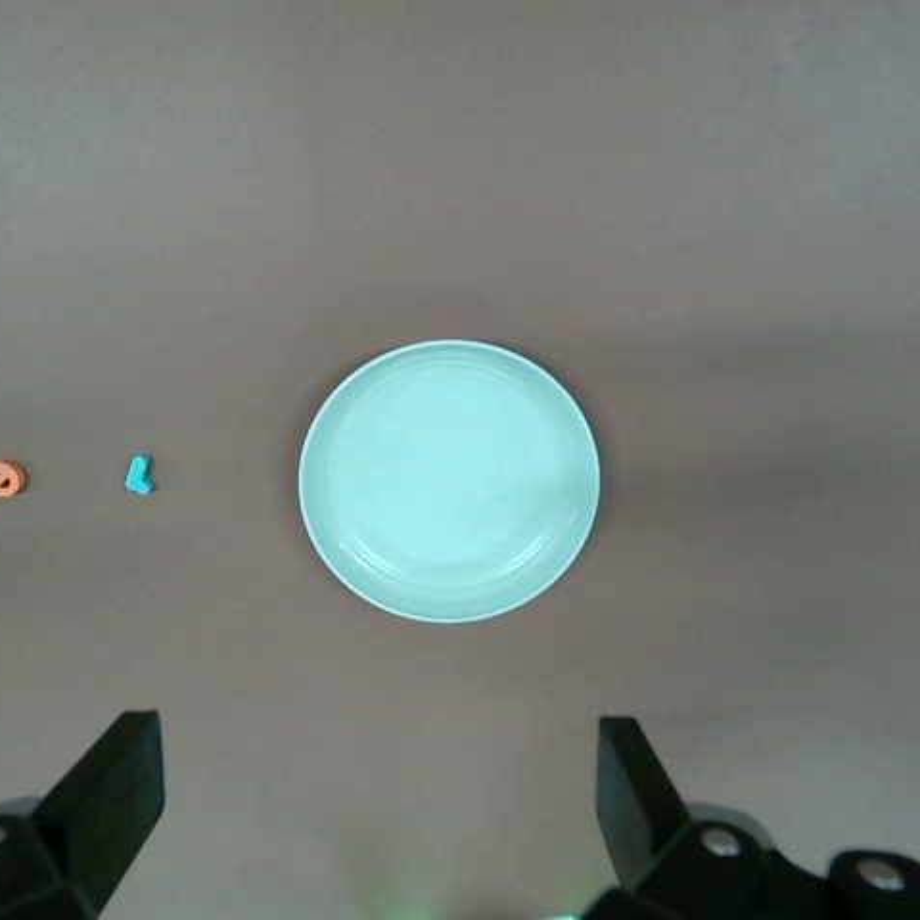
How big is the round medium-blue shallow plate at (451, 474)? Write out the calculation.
True size ~ 19.8 cm
Opposite edges: (299, 481), (598, 481)
Size in the image = 598 - 299 = 299 px
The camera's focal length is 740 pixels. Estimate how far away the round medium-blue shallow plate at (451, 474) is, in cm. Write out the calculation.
Distance from the camera = focal length * true size / size in the image = 740 * 19.8 / 299 = 49.0 cm
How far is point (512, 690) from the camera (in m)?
0.568
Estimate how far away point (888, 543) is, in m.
0.530
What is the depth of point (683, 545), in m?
0.530
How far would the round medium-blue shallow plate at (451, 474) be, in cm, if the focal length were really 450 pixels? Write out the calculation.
Distance from the camera = focal length * true size / size in the image = 450 * 19.8 / 299 = 29.8 cm
